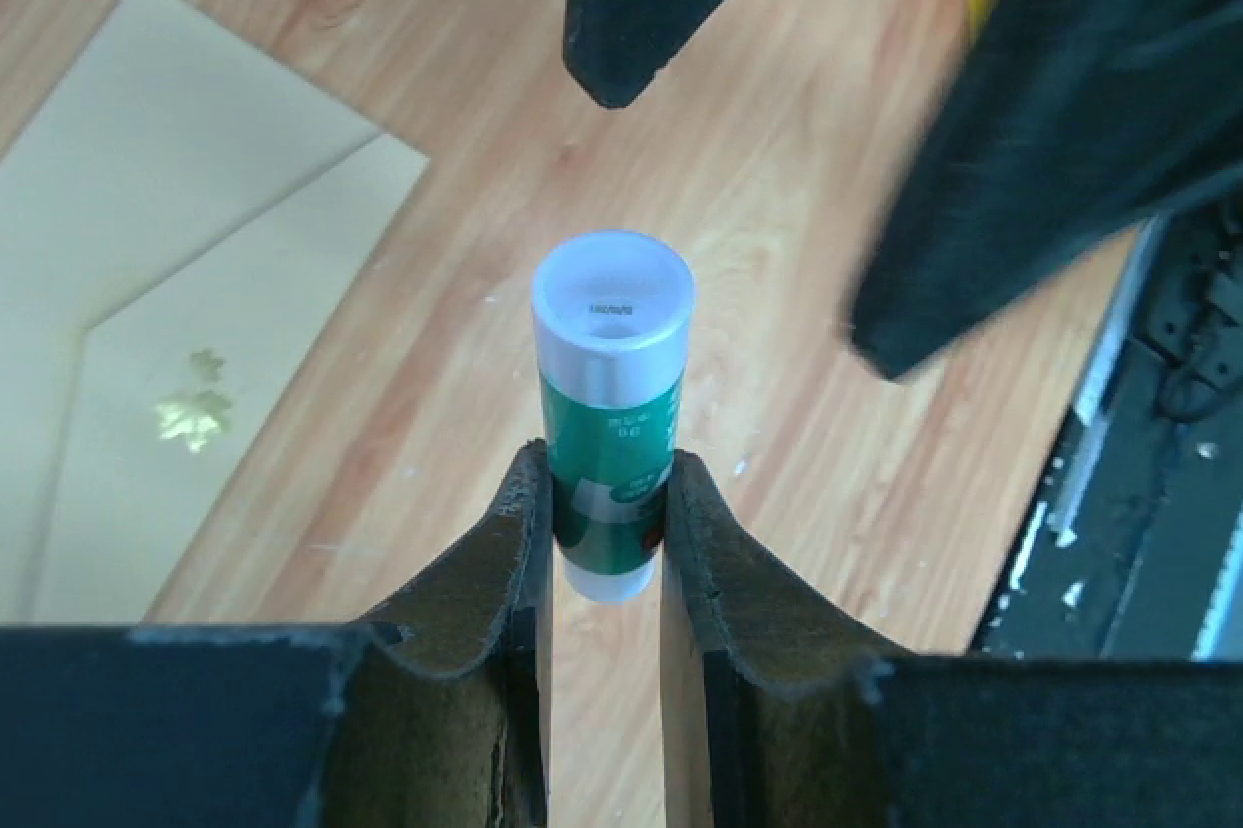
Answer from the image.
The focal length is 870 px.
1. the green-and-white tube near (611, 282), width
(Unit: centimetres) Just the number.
1.7
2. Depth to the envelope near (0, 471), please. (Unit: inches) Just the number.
10.4
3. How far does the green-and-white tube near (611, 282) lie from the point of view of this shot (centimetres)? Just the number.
10.2
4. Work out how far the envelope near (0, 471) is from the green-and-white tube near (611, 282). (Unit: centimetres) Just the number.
25.6
